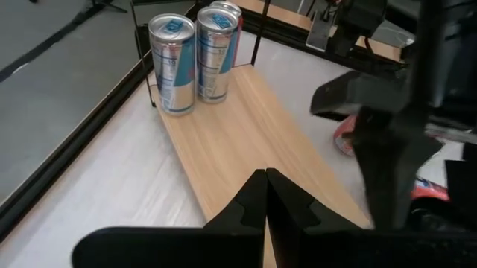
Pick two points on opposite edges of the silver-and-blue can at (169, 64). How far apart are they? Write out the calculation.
Physical span ≈ 4.9 cm
Edges: (154, 66), (194, 62)
Span in pixels = sqrt((194 - 154)^2 + (66 - 62)^2) = 40 px
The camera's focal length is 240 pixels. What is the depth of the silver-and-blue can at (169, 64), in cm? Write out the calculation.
Depth = focal length * physical span / span in pixels = 240 * 4.9 / 40 = 29.4 cm
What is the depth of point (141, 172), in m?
0.36
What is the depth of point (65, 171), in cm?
33.8
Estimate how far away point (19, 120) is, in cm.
129.2
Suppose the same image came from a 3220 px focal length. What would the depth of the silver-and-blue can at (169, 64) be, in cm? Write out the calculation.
Depth = focal length * physical span / span in pixels = 3220 * 4.9 / 40 = 394.5 cm
